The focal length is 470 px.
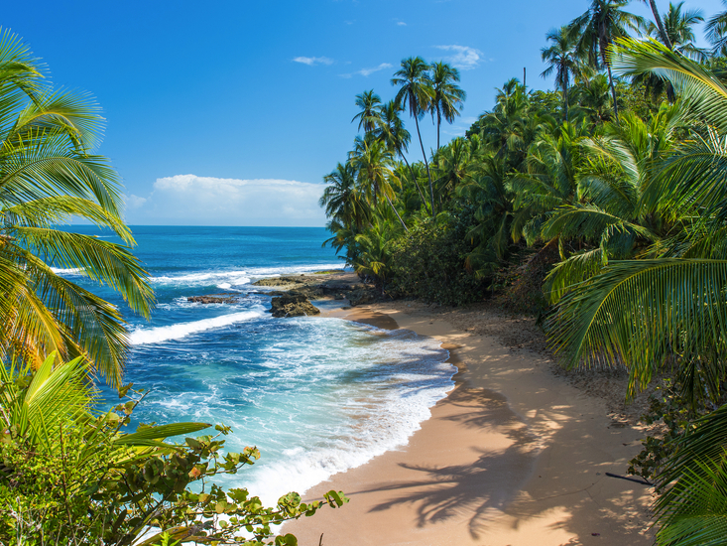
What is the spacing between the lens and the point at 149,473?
1940mm

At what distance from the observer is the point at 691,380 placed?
6.14 meters

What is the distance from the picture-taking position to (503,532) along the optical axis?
20.8ft

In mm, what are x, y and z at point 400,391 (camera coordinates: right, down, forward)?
(944, 3130, 12586)

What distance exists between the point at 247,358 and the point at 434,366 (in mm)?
6853

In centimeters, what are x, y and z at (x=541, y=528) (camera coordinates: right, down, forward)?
(230, 333, 636)

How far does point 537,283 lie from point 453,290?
7988mm

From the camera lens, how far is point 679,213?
21.7ft

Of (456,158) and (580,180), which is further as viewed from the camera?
(456,158)

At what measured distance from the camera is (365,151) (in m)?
33.0

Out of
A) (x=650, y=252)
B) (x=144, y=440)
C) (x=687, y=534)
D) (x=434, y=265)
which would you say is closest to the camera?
(x=144, y=440)

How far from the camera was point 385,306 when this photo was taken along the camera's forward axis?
89.3ft

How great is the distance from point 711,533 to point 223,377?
13.7 m

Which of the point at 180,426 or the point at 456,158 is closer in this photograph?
the point at 180,426

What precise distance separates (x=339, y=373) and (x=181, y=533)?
41.0 feet

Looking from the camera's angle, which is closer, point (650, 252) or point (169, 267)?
point (650, 252)

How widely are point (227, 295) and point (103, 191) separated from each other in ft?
99.9

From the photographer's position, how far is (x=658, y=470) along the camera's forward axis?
22.0 feet

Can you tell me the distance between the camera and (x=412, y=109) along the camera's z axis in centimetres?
2865

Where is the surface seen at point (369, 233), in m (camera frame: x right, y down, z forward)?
(0.33, -2.53, 30.74)

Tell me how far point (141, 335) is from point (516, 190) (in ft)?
56.4

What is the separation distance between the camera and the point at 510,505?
697cm

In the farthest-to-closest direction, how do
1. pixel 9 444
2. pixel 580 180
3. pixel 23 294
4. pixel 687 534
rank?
pixel 580 180
pixel 23 294
pixel 687 534
pixel 9 444
